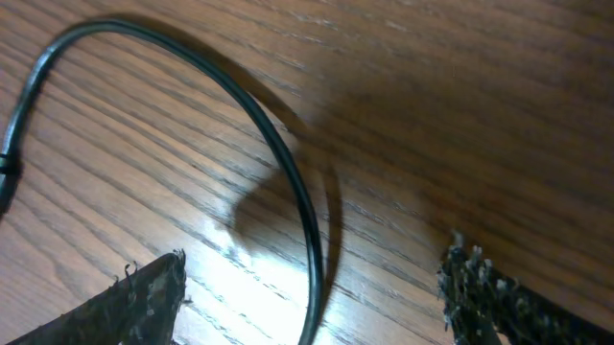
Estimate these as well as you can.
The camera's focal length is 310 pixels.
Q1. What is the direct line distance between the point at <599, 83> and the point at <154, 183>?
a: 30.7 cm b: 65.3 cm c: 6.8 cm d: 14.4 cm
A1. d: 14.4 cm

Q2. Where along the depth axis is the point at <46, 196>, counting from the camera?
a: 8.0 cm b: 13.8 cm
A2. b: 13.8 cm

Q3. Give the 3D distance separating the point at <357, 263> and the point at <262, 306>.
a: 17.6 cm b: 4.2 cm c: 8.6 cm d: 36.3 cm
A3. b: 4.2 cm

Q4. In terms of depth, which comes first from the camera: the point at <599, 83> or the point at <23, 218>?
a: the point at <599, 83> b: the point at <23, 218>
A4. a: the point at <599, 83>

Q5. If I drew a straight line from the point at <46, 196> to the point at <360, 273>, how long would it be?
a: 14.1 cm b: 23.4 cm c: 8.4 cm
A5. a: 14.1 cm

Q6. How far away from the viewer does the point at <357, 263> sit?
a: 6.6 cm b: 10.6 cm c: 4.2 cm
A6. b: 10.6 cm

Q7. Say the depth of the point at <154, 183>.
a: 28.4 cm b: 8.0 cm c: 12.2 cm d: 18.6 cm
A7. c: 12.2 cm

